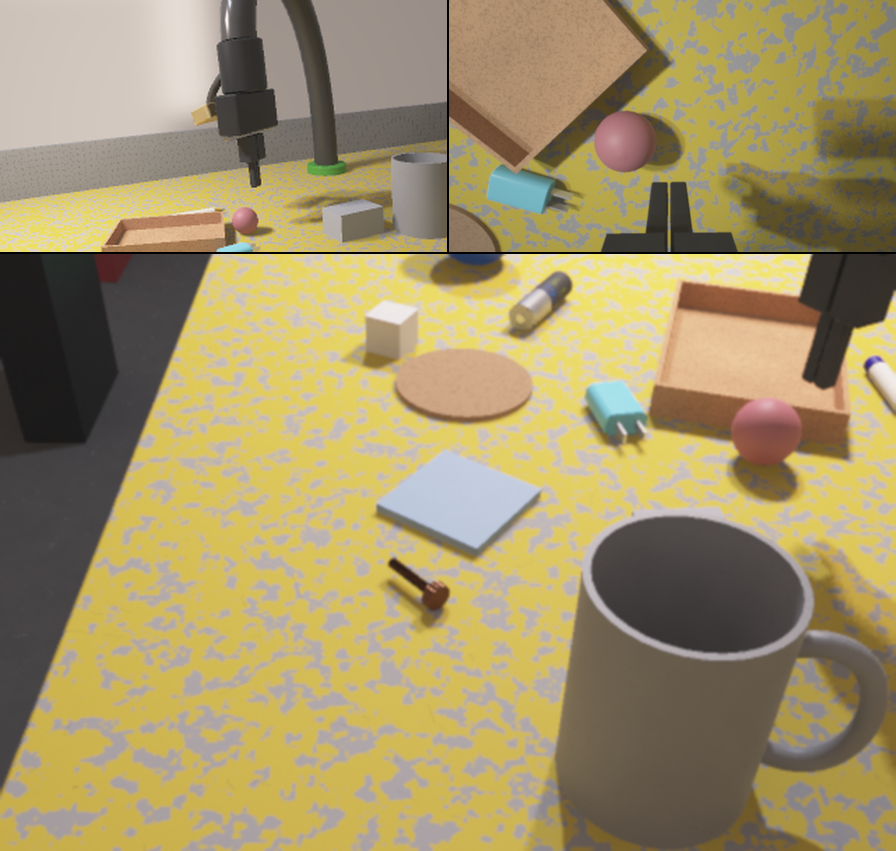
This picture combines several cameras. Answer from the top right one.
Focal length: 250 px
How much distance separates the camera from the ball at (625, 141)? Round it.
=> Estimated at 0.14 m.
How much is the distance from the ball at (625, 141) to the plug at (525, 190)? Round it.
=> Estimated: 0.09 m.
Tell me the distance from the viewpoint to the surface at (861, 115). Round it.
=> Looks like 0.18 m.
